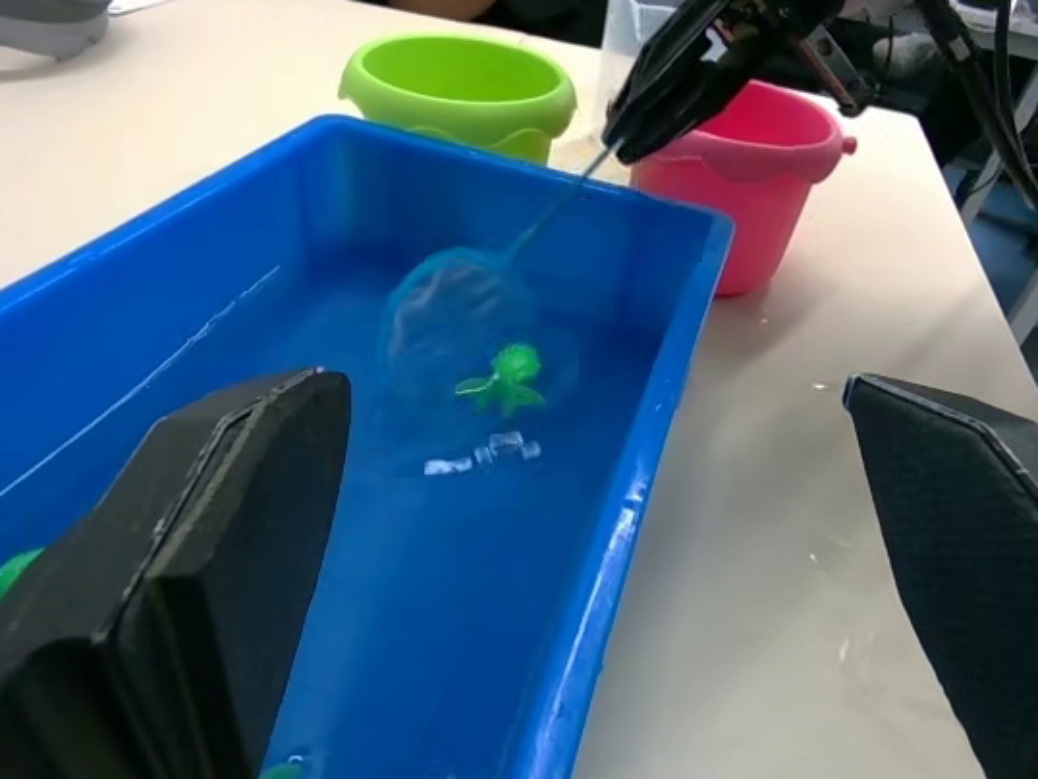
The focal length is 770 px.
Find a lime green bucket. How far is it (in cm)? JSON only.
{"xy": [460, 105], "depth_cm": 36.5}
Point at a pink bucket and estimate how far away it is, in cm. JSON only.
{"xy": [753, 162], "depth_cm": 35.4}
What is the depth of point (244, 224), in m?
0.31
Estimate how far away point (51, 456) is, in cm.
24.6
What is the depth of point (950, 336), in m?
0.45
